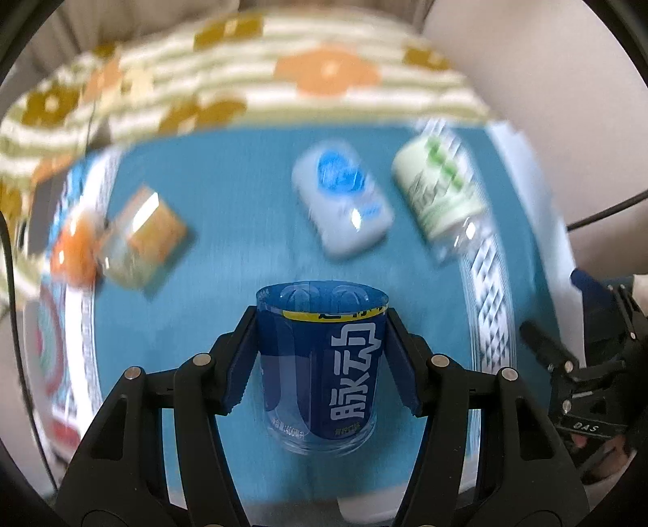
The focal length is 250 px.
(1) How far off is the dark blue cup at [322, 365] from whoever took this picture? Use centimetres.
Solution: 8.7 centimeters.
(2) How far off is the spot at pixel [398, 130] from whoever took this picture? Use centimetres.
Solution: 28.8 centimeters.
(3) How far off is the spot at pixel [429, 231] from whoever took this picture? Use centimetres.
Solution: 20.8 centimeters.
